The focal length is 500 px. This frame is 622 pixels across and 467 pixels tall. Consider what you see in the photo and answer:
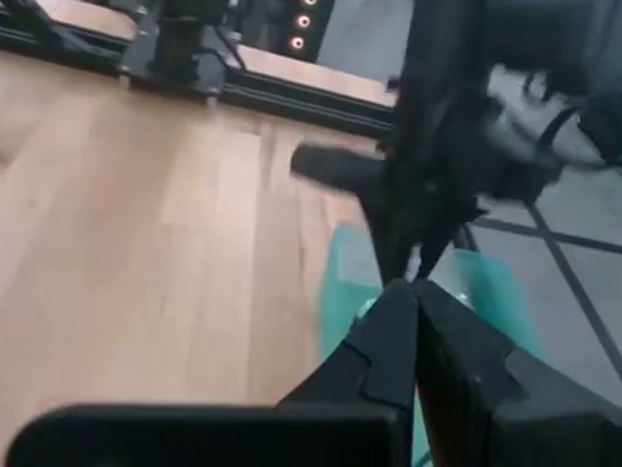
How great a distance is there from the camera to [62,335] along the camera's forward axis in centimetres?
39.1

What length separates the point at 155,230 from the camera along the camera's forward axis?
49.1cm

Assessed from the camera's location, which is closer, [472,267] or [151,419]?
[151,419]

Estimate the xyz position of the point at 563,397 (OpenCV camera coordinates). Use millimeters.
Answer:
(30, 20, 58)

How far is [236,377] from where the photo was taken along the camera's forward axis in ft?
1.321

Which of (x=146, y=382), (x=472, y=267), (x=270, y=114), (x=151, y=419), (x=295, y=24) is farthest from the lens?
(x=295, y=24)

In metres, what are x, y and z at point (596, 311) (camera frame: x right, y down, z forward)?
(1.219, 0.332, 2.045)

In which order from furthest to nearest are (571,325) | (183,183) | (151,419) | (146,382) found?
(571,325), (183,183), (146,382), (151,419)

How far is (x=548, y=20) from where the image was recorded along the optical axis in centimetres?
24.0

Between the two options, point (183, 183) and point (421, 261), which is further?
point (183, 183)

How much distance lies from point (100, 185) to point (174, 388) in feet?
0.768

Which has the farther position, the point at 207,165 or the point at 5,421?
the point at 207,165

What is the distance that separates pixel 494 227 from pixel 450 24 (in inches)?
85.12

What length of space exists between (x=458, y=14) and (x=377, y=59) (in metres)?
3.306

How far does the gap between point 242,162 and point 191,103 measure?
0.417ft

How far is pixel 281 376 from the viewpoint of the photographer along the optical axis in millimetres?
414

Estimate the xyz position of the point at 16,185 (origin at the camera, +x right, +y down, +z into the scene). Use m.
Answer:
(-0.270, -0.045, 0.484)

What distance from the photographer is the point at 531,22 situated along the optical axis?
0.247 metres

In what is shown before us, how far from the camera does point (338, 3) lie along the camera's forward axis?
4.013 meters

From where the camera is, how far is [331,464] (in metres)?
0.035

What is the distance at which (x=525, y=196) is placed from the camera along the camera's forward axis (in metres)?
0.298

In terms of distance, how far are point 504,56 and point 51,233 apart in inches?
15.46

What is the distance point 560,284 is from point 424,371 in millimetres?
2297
